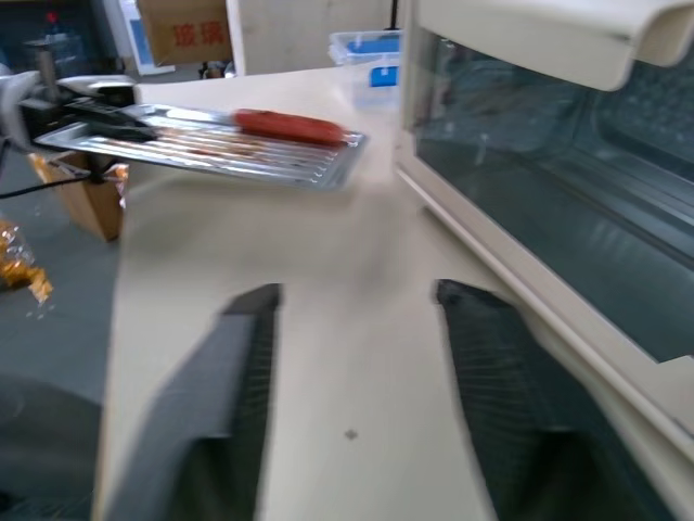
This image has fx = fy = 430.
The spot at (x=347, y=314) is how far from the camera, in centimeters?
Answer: Approximately 27.0 centimeters.
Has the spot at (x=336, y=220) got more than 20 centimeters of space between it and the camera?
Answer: yes
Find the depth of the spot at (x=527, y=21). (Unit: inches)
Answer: Close to 6.4 inches.
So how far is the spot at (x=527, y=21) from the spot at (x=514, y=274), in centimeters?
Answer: That's roughly 14.4 centimeters.
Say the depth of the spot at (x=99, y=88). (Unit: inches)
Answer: 14.9 inches from the camera.
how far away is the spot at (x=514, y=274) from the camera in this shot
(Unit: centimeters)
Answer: About 26.0 centimeters.
